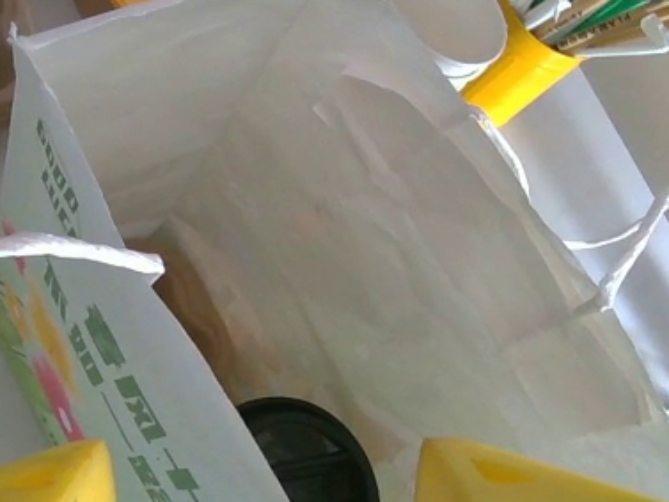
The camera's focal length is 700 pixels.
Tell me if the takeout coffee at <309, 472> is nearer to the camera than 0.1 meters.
nope

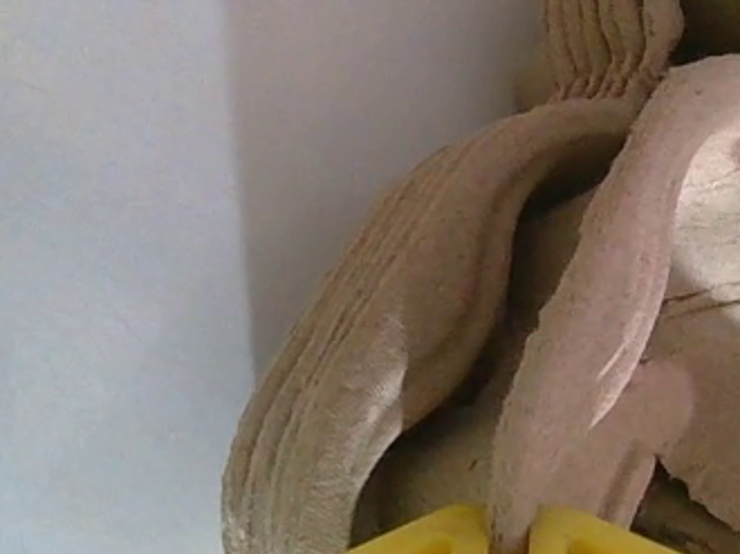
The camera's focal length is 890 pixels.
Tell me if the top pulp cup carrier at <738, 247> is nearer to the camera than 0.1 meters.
nope

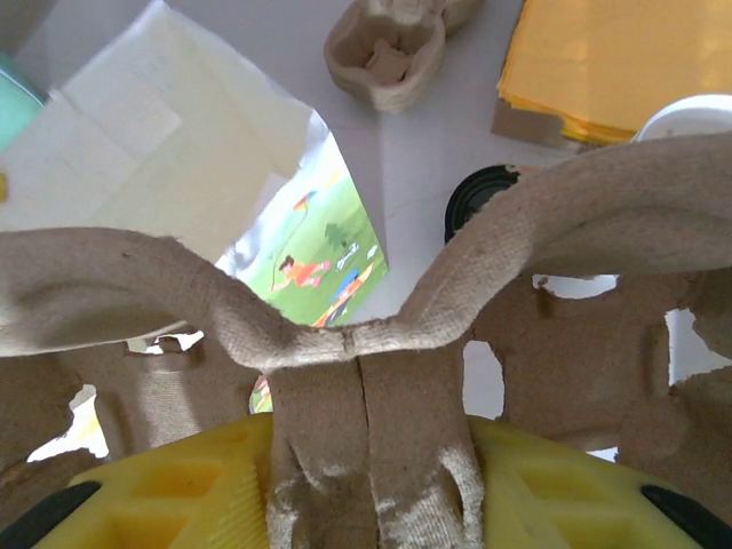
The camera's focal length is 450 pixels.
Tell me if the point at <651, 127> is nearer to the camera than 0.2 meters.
nope

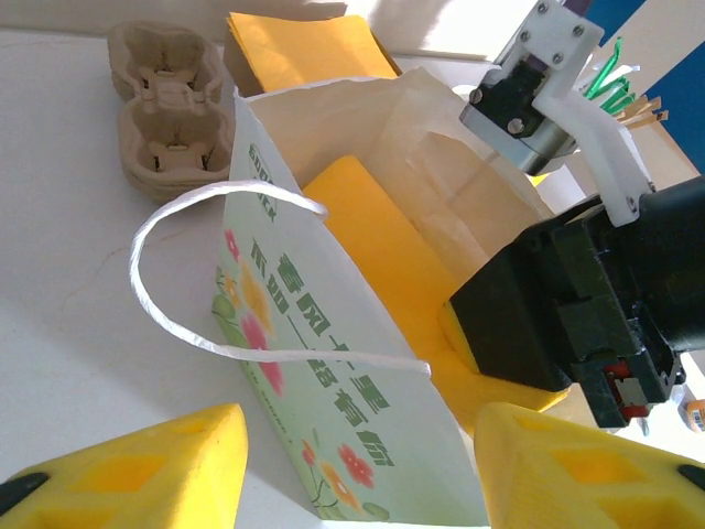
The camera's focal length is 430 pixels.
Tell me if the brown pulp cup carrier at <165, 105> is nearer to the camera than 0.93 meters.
yep

